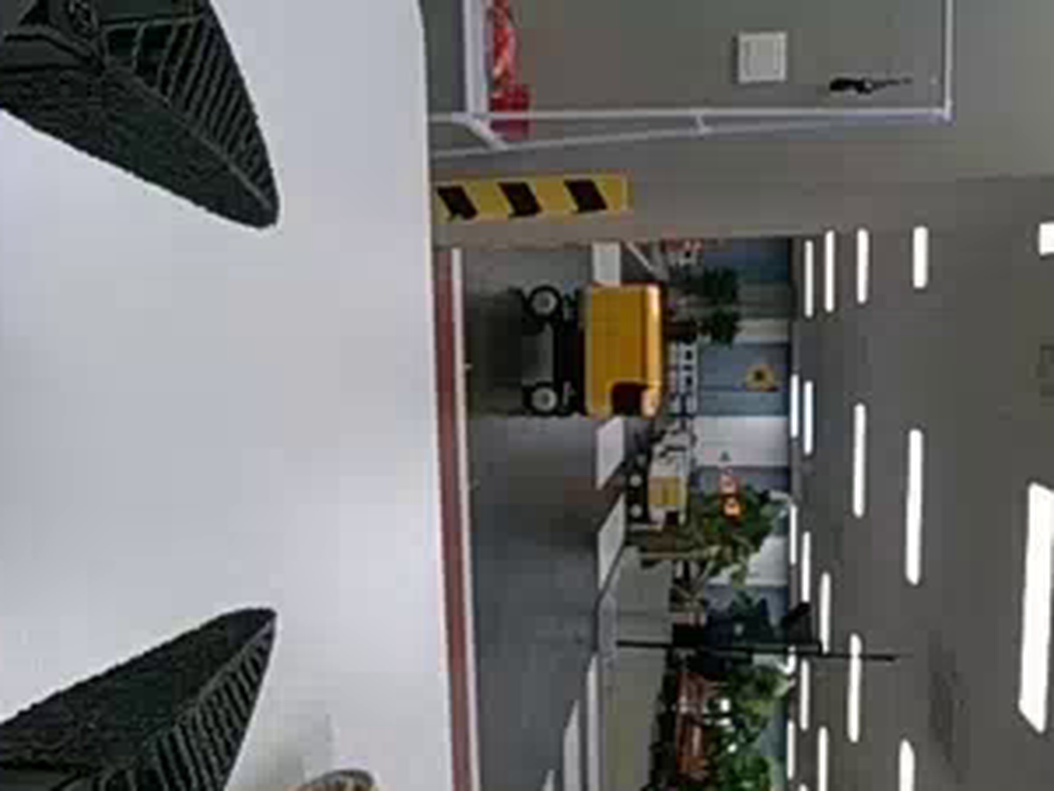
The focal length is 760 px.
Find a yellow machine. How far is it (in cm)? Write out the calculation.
Location: (607, 323)
Edges: (595, 288), (595, 414)
Size in the image = 414 - 288 = 126 px
True size ≈ 69.6 cm
Depth = focal length · true size / size in the image = 760 · 69.6 / 126 = 419.8 cm
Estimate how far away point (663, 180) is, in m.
2.092
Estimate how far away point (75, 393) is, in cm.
27.8
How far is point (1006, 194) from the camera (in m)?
2.079
